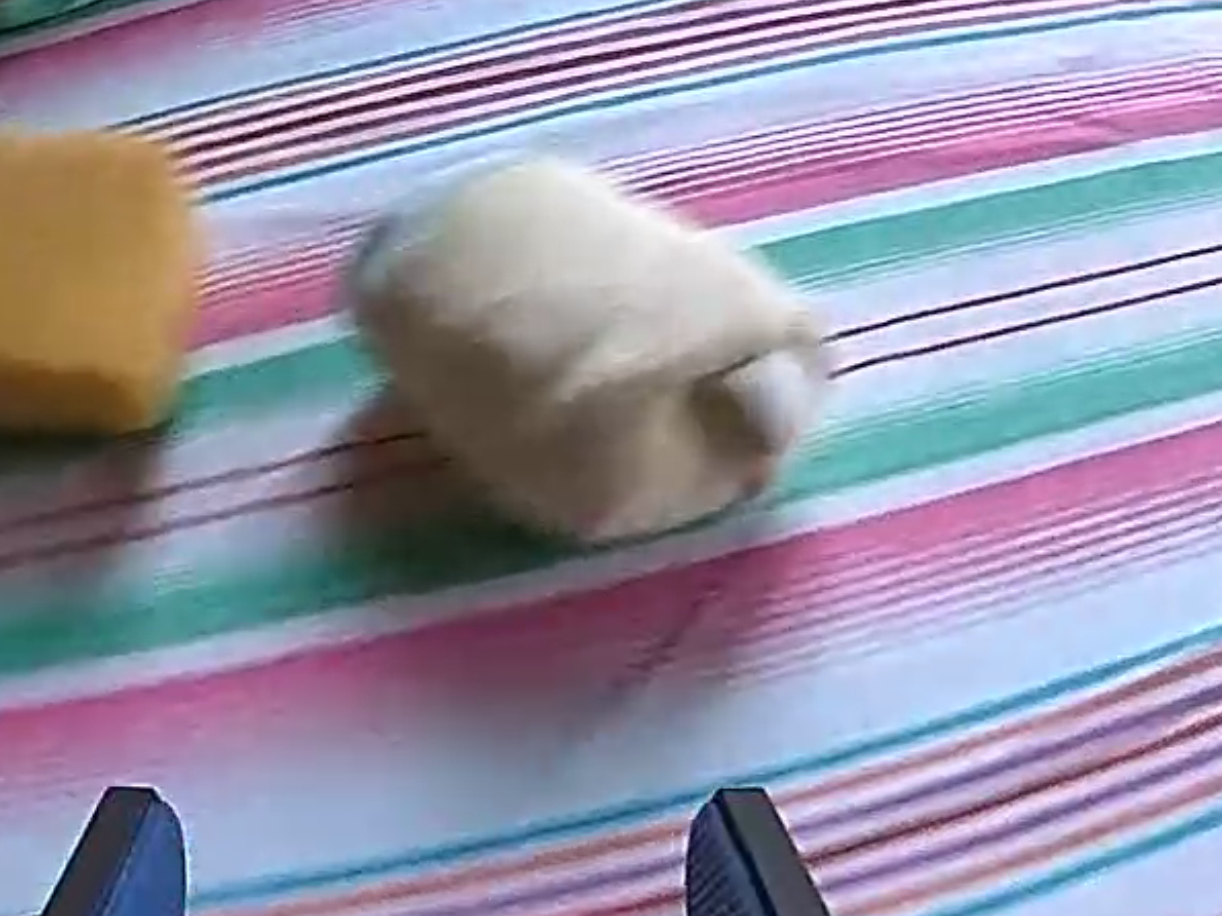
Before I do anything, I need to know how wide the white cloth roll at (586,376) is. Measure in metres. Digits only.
0.056
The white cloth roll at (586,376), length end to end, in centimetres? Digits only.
7.8
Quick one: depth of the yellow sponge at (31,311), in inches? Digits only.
8.5
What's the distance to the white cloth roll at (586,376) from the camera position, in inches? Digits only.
7.3
